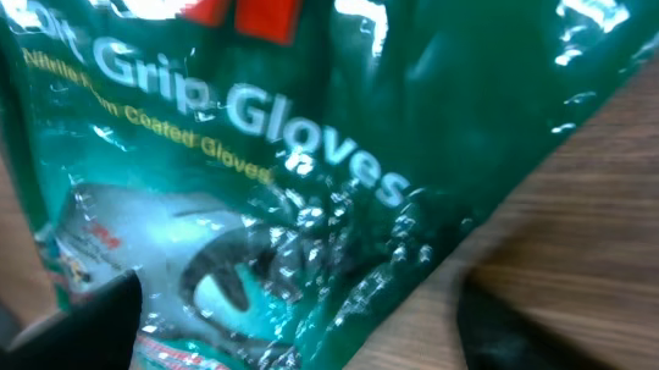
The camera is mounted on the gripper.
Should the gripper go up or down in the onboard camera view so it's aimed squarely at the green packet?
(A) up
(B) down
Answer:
A
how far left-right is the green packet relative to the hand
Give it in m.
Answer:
Left 0.005 meters
